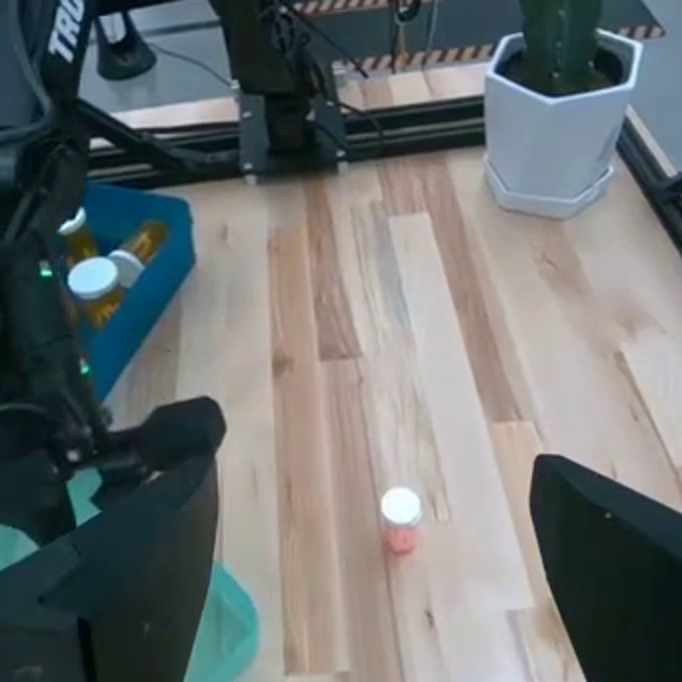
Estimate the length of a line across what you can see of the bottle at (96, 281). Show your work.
True size: about 5.6 cm
Endpoints: (82, 260), (114, 310)
Size in the image = sqrt((114 - 82)^2 + (310 - 260)^2) = 59 px
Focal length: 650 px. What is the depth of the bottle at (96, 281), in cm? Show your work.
Depth = focal length * true size / size in the image = 650 * 5.6 / 59 = 61.7 cm
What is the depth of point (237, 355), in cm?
61.7
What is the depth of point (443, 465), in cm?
52.2
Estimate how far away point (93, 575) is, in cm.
6.6
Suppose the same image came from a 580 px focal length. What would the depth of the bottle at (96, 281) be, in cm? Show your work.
Depth = focal length * true size / size in the image = 580 * 5.6 / 59 = 55.1 cm
